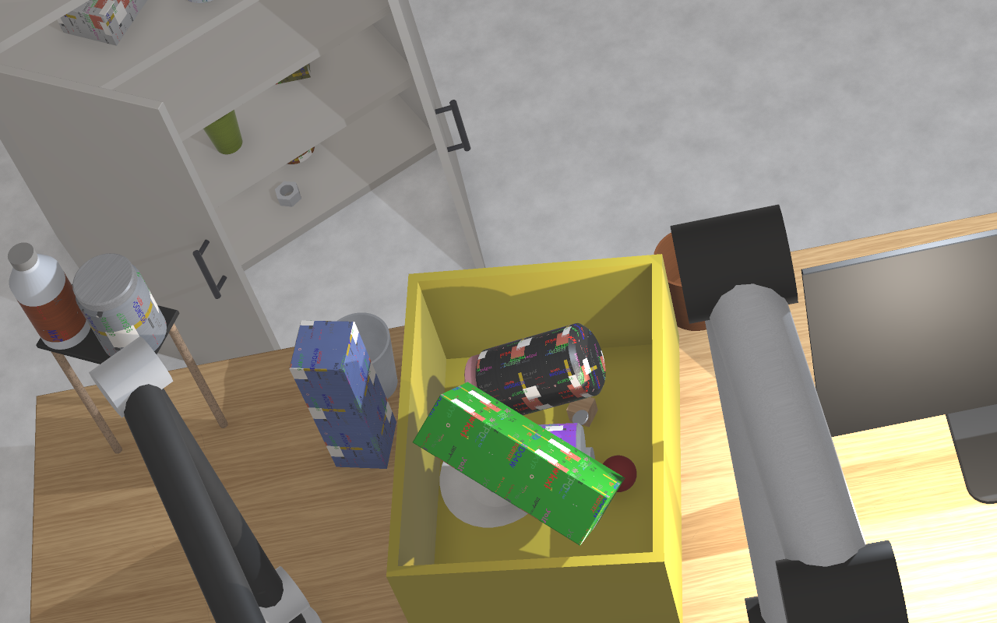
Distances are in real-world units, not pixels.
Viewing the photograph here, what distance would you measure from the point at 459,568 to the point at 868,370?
1.604 ft

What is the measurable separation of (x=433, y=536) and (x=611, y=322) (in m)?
0.34

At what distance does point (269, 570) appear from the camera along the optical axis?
7.857ft

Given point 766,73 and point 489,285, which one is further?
point 766,73

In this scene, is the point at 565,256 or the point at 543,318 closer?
the point at 543,318

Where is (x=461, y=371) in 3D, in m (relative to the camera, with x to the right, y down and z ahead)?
(-0.045, 0.074, 2.698)

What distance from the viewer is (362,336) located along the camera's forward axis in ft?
8.81

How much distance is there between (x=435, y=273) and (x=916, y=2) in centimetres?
156.1

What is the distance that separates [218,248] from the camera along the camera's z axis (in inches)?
129.15

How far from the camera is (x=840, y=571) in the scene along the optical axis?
178.3cm

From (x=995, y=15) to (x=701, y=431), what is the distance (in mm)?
1487

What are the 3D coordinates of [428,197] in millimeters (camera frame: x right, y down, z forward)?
(-120, -196, 3779)

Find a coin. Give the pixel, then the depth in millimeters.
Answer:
(580, 417), 2498 millimeters

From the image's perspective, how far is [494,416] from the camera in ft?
7.70

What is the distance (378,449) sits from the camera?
8.548ft

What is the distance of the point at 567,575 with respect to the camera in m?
2.34

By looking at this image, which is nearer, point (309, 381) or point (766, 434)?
point (766, 434)

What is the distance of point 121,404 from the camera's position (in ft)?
7.04

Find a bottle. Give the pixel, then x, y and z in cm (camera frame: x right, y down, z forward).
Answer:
(46, 297), at (-50.3, -1.5, 244.4)
